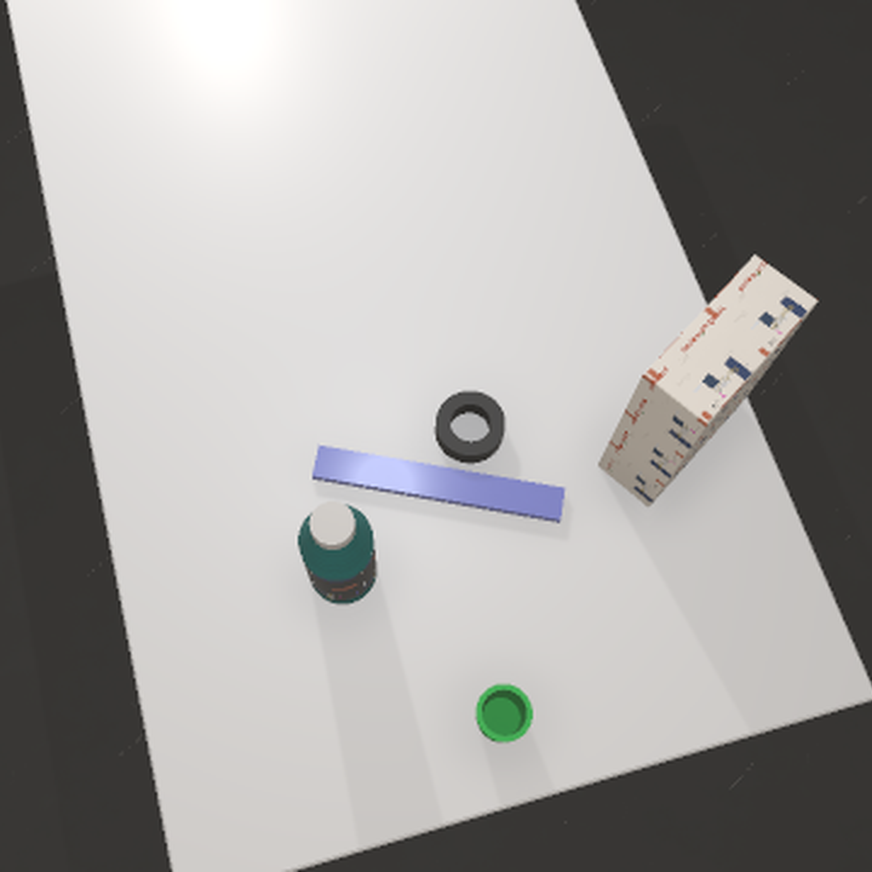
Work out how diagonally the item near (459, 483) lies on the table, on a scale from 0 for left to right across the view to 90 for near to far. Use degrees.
10 degrees.
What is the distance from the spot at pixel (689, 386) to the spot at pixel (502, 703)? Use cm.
27 centimetres.
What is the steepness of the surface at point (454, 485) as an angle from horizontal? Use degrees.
1 degree.
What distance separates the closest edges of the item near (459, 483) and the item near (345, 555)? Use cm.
4 centimetres.
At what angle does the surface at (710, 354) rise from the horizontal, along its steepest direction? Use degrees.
0 degrees.
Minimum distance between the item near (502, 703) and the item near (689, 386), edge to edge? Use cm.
18 centimetres.
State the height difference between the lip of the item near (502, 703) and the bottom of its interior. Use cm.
3 centimetres.
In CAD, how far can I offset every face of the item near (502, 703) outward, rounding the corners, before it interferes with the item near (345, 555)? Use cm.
12 centimetres.
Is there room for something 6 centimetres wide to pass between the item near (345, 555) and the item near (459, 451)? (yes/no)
Yes.
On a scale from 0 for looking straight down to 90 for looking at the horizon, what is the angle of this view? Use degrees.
21 degrees.
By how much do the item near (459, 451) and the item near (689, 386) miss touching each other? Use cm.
8 centimetres.
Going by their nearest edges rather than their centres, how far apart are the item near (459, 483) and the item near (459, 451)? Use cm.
1 centimetre.
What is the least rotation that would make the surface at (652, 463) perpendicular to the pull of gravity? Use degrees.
90 degrees.
